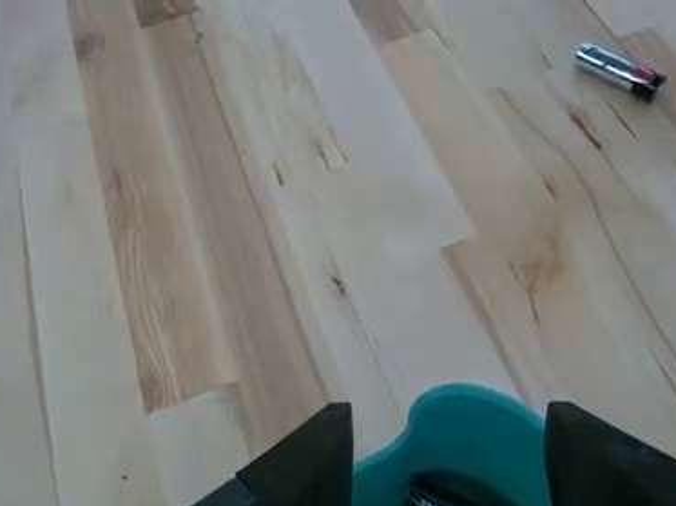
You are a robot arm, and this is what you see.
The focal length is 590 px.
**How far in the gripper's pointing direction does the teal bin @ 463,416 lie beyond the fingertips?**
approximately 66 millimeters

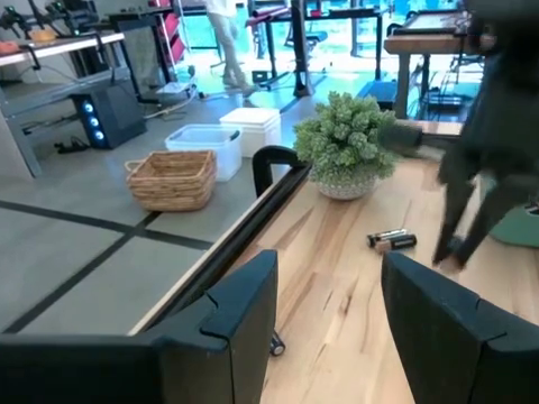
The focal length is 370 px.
**How far in the gripper's pointing direction does the small green potted plant @ 344,141 lie beyond the fingertips?**
approximately 371 millimeters

